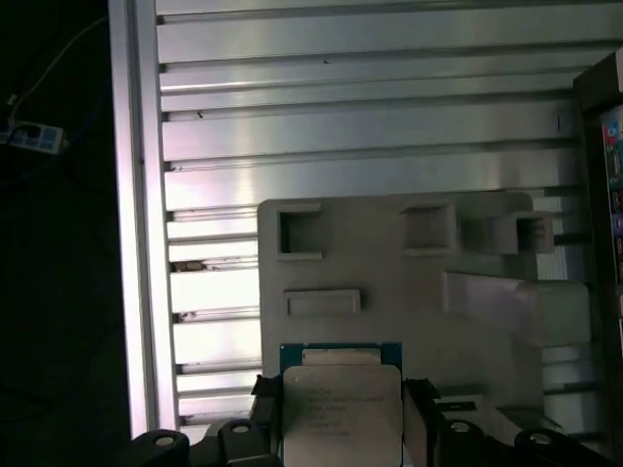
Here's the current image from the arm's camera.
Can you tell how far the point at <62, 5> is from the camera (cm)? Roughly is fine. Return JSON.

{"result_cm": 117}

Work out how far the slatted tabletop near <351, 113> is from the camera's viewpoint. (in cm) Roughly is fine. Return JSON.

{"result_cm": 34}

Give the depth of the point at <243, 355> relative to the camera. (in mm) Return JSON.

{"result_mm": 327}

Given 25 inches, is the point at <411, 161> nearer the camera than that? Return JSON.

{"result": true}

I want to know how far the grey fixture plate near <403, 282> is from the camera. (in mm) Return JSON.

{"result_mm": 324}

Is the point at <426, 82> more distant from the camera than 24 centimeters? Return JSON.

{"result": true}

